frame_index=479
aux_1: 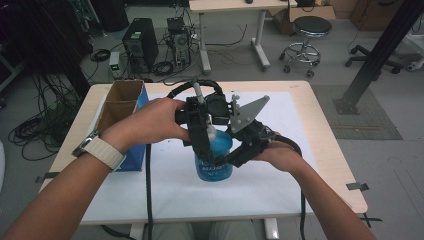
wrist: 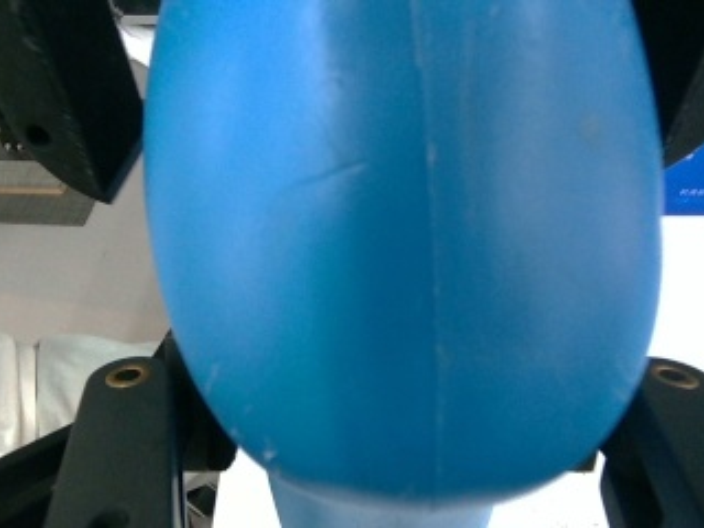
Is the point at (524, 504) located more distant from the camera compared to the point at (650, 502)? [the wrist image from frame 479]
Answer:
Yes.
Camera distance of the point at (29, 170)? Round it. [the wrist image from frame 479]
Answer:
140 cm.
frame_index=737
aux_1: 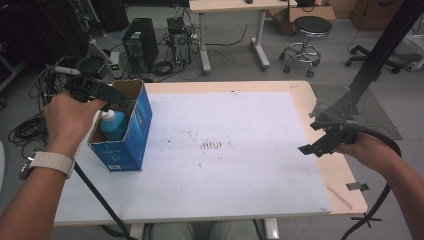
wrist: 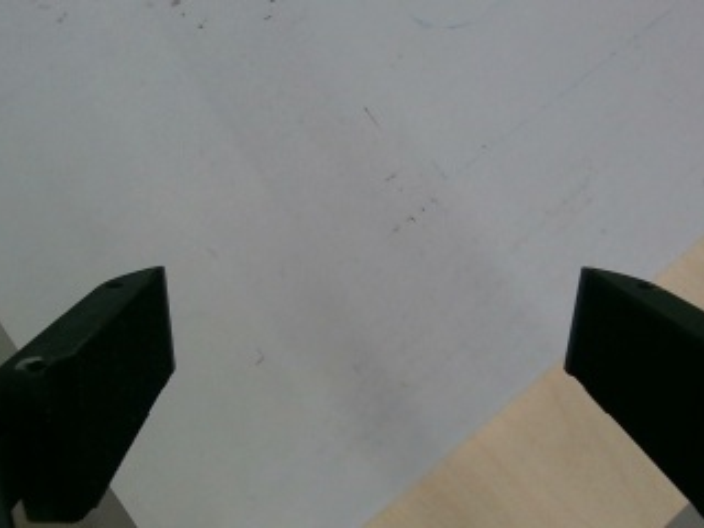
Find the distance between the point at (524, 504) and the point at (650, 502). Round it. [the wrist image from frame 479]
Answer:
About 23 cm, straight-line.
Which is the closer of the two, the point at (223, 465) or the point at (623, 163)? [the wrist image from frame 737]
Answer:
Looks like the point at (223, 465).
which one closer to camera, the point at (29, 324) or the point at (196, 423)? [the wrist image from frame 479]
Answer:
The point at (196, 423) is nearer the lens.
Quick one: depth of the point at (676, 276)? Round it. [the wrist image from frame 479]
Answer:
Roughly 37 cm.
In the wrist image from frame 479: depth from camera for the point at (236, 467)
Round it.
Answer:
It's 28 cm away.
